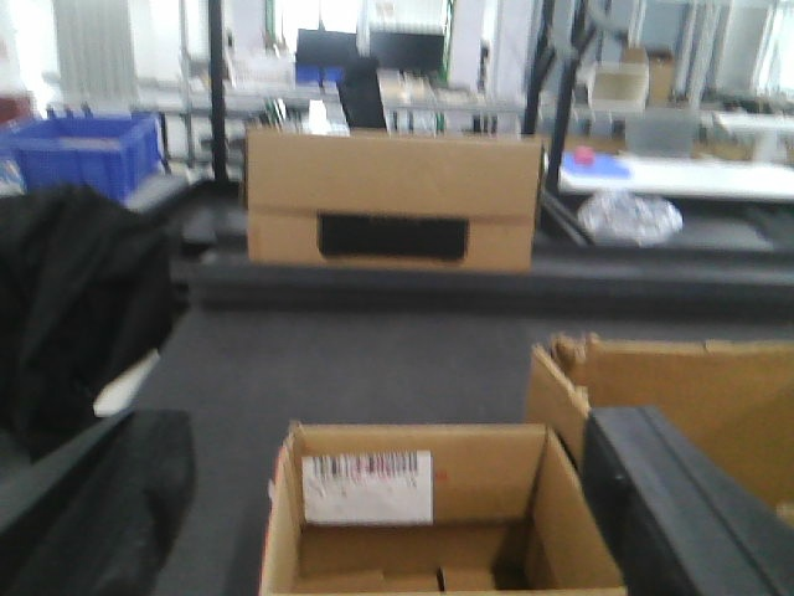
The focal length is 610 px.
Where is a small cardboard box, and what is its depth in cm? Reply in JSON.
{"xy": [489, 499], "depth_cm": 47.4}
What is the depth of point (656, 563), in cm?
7.4
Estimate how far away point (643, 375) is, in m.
0.531
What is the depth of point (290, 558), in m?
0.417
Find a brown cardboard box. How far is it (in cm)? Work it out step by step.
Pixel: (374, 183)
Endpoints: (249, 195), (535, 205)
Apparent span = √((535 - 249)² + (205 - 195)²) = 286 px
True span ≈ 44.4 cm
Depth = focal length · true span / apparent span = 610 · 44.4 / 286 = 94.7 cm
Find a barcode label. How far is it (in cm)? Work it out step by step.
Pixel: (376, 489)
Endpoints: (303, 488), (432, 488)
Apparent span = 432 - 303 = 129 px
True span ≈ 9.6 cm
Depth = focal length · true span / apparent span = 610 · 9.6 / 129 = 45.4 cm
